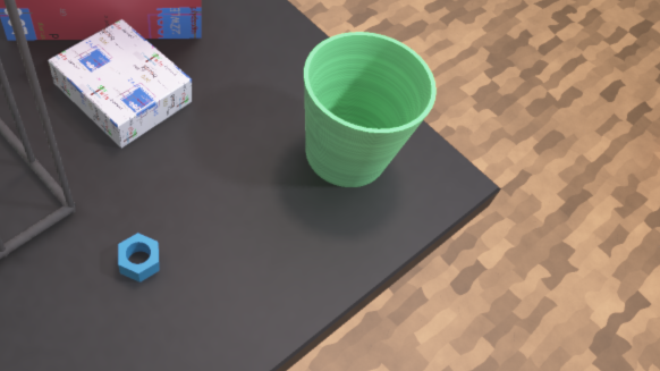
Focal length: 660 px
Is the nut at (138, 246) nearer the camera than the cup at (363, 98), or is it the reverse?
the nut
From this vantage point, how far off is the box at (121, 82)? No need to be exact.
0.48m
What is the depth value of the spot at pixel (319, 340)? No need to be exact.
0.44m
